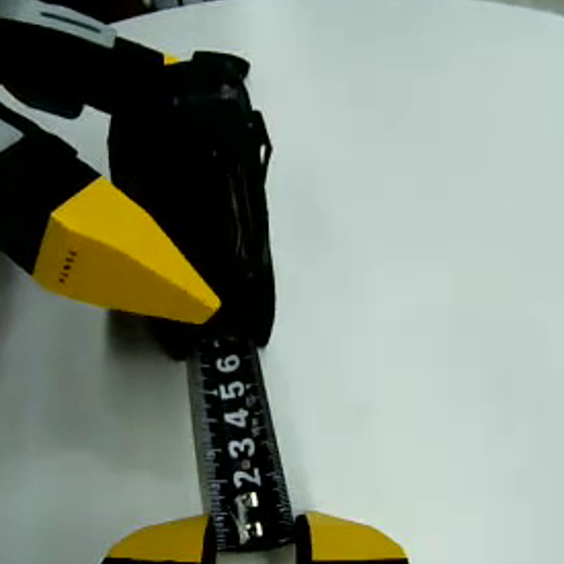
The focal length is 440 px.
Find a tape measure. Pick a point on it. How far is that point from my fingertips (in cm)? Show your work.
Where the fingertips would meet: at (269, 498), depth ≈ 12.5 cm
Tape measure: at (240, 470), depth ≈ 11.6 cm
Forward = object depth - fingertip depth = 11.6 - 12.5 = -0.9 cm
Right of the fingertips ≈ -0.8 cm
Down from the fingertips ≈ -1.4 cm
Distance = √(forward² + right² + down²) = √((-0.9)² + (-0.8)² + (-1.4)²) = 1.8 cm
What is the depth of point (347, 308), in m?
0.161
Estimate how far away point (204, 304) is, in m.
0.122
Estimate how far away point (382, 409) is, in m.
0.139
